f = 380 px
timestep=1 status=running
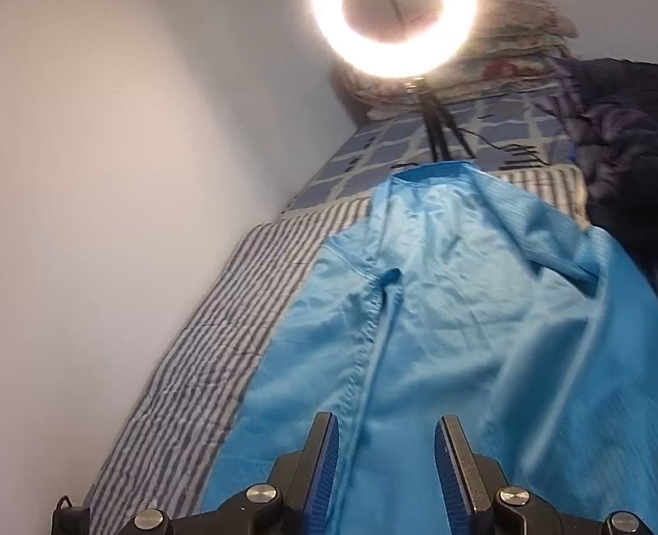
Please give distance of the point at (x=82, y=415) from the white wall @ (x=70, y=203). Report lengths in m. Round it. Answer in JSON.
{"value_m": 0.32}
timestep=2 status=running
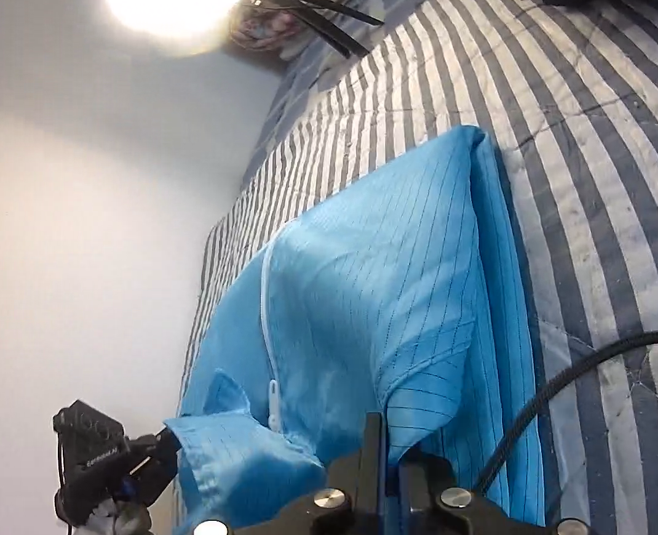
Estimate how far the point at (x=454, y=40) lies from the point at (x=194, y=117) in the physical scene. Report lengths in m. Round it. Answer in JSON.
{"value_m": 0.69}
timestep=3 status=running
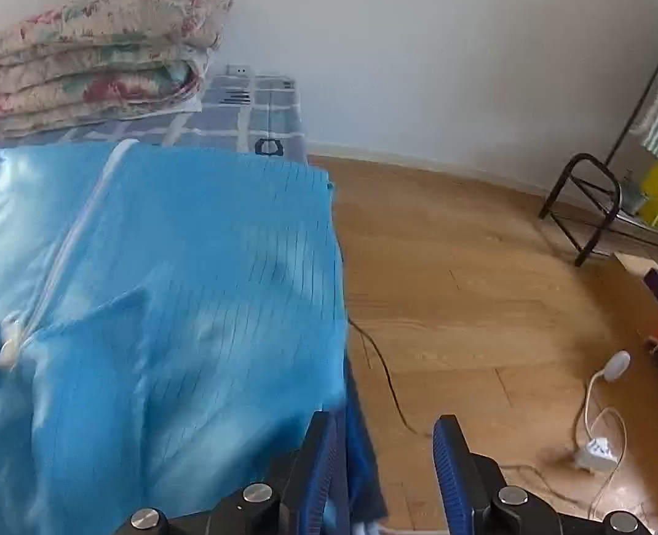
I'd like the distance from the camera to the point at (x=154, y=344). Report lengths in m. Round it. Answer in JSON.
{"value_m": 0.14}
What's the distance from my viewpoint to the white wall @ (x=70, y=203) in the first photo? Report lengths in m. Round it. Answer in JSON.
{"value_m": 0.48}
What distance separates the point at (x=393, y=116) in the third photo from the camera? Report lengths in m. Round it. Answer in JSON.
{"value_m": 1.36}
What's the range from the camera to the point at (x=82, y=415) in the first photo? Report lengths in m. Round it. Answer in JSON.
{"value_m": 0.46}
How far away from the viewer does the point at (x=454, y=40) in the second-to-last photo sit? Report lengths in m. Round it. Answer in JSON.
{"value_m": 0.27}
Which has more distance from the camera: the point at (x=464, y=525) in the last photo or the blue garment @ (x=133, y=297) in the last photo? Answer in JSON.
{"value": "blue garment @ (x=133, y=297) in the last photo"}
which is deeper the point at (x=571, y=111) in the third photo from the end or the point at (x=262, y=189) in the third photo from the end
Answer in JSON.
{"value": "point at (x=262, y=189) in the third photo from the end"}
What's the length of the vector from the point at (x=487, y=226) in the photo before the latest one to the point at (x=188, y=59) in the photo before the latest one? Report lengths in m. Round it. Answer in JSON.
{"value_m": 0.98}
